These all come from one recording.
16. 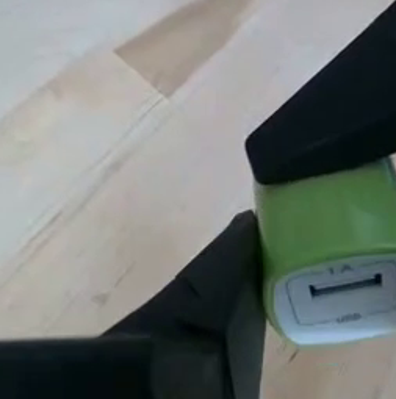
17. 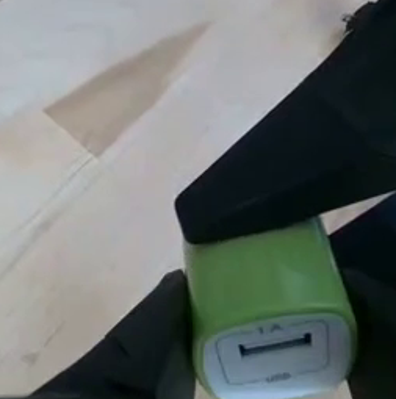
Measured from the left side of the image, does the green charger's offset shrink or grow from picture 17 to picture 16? grow
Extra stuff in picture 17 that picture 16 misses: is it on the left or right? right
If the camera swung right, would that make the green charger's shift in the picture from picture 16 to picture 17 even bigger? yes
